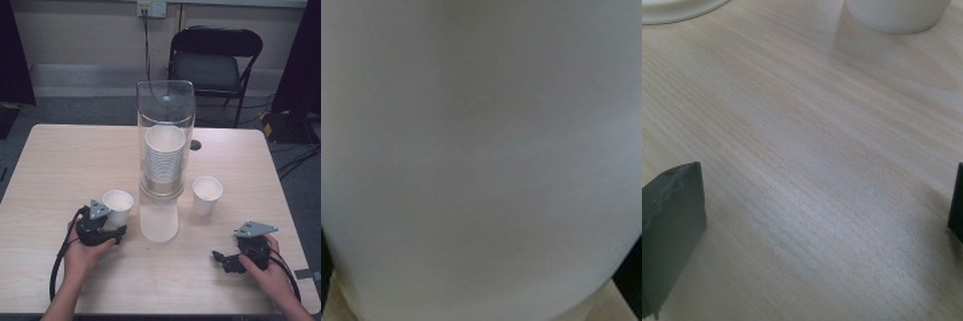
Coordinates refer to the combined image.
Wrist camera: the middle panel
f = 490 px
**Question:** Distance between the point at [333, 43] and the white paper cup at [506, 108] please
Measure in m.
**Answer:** They're about 0.018 m apart.

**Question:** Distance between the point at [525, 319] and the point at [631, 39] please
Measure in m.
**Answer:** They're about 0.051 m apart.

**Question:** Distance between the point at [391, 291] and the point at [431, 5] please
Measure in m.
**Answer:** They're about 0.048 m apart.

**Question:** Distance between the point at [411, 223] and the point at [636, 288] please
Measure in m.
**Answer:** They're about 0.047 m apart.

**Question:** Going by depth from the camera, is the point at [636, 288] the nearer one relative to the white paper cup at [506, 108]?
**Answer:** no

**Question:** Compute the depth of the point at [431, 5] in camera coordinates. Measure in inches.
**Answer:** Roughly 1.6 in.

